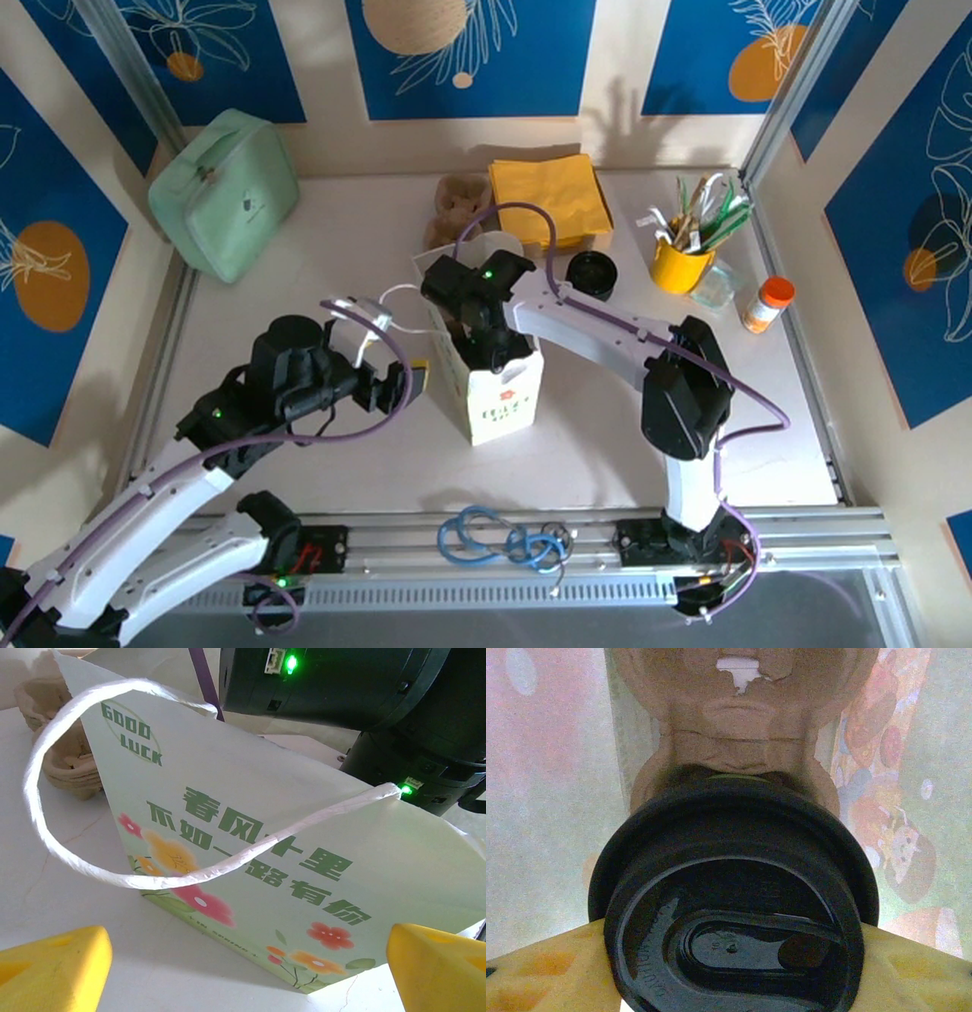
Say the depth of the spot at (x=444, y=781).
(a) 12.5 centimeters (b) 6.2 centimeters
(a) 12.5 centimeters
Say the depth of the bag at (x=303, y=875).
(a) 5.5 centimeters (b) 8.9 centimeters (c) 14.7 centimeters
(c) 14.7 centimeters
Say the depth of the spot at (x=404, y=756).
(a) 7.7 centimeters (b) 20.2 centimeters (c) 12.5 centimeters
(c) 12.5 centimeters
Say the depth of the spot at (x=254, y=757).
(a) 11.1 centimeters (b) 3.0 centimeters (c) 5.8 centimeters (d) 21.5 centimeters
(a) 11.1 centimeters
